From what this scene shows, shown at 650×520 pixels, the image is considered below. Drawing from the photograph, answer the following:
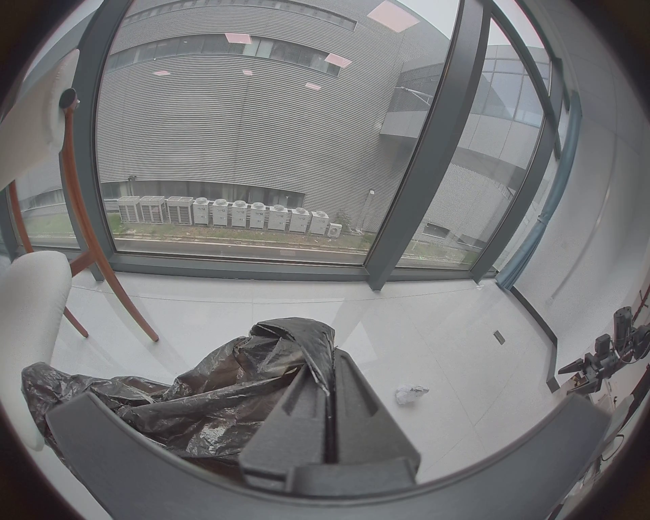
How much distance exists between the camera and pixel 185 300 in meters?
0.58

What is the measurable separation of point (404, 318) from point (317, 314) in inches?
19.40

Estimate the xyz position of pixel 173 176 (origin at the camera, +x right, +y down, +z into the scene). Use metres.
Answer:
(-0.566, -0.311, 0.480)

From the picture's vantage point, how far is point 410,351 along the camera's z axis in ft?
2.35

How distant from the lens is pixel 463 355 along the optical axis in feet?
2.47

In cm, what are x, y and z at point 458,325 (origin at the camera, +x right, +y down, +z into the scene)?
(88.5, 43.6, 96.3)

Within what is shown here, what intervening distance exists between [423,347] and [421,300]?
0.40m

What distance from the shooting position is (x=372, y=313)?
0.86 m

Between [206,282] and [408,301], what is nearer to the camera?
[206,282]

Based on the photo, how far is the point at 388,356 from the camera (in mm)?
671

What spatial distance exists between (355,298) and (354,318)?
0.463 feet

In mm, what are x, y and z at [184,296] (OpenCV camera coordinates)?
(-578, 148, 591)

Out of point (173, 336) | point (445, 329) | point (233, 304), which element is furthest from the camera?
point (445, 329)

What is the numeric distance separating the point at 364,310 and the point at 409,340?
0.886 ft

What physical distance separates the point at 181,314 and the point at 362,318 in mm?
771

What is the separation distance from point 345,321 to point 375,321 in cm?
16.7

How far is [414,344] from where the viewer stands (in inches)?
29.82

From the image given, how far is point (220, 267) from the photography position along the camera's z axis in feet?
2.33

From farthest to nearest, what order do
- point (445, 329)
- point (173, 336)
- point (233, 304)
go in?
point (445, 329) > point (233, 304) > point (173, 336)

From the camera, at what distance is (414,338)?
2.595 feet

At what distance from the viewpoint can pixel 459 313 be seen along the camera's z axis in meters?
1.08

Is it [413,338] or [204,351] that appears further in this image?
[413,338]
